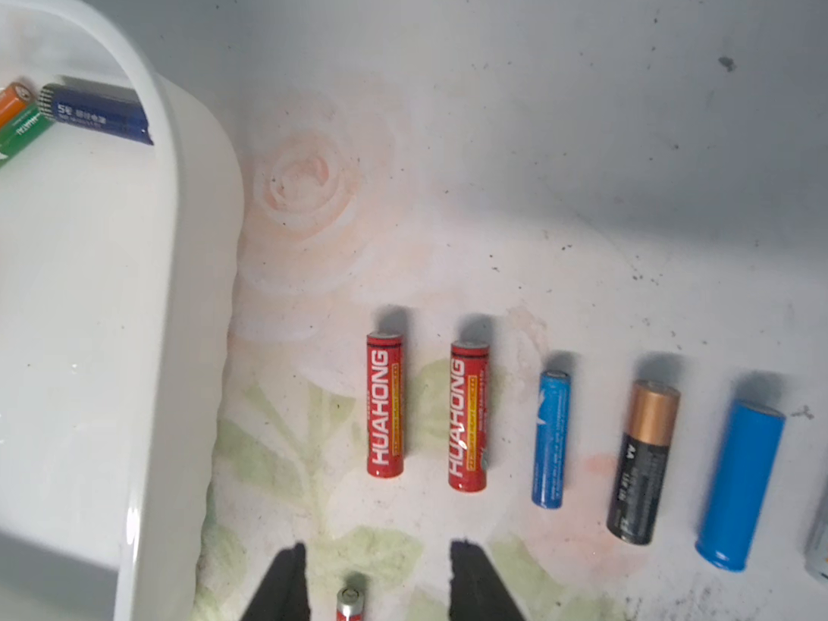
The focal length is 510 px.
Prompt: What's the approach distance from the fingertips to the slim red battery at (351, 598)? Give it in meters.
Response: ~0.060 m

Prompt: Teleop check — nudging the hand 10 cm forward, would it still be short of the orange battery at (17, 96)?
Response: Yes

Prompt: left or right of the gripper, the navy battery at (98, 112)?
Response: Left

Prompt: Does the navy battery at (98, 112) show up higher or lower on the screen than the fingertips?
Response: Higher

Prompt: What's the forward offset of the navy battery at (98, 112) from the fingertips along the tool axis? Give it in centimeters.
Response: ~13.3 cm

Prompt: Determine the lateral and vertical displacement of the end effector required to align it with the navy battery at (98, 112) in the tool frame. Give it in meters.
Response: 0.101 m to the left / 0.052 m up

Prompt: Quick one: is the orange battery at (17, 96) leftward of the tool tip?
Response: Yes

